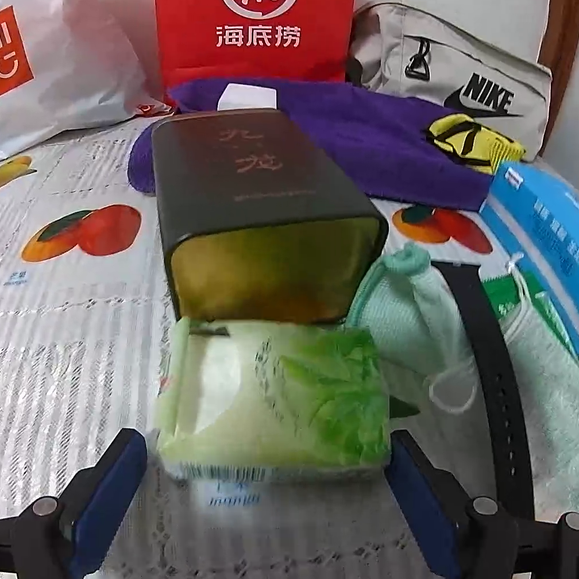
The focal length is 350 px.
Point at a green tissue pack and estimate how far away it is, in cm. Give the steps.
Position in the image: (256, 401)
Endpoints: (159, 397), (388, 406)
Span in pixels = √((388 - 159)² + (406 - 397)²) = 229 px
Physical span ≈ 7.3 cm
Distance = focal length · physical span / span in pixels = 350 · 7.3 / 229 = 11.2 cm
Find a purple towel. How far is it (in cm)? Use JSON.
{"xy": [371, 134], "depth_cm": 30.8}
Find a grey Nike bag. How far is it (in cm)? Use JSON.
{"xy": [409, 53], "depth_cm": 30.9}
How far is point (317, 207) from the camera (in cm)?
11.2
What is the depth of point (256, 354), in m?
0.114
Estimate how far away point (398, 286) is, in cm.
12.7
